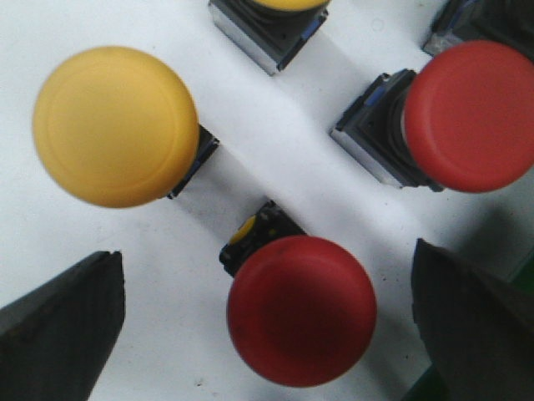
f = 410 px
Q1. To line the partly cropped yellow button located at column 115, row 121 up vertically with the red button located at column 303, row 302 in the picture, must the partly cropped yellow button located at column 115, row 121 slide to the right?
A1. yes

Q2. Would the partly cropped yellow button located at column 115, row 121 be cut away before the middle if you cropped the photo bit by bit from its right side?
A2. no

